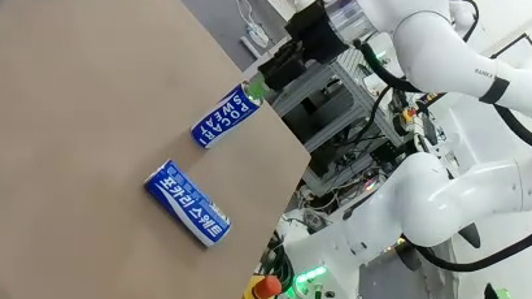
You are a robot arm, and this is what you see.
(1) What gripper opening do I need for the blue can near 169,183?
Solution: 4.9 centimeters
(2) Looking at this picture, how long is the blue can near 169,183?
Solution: 13.3 centimeters
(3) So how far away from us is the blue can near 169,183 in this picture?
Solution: 62.0 centimeters
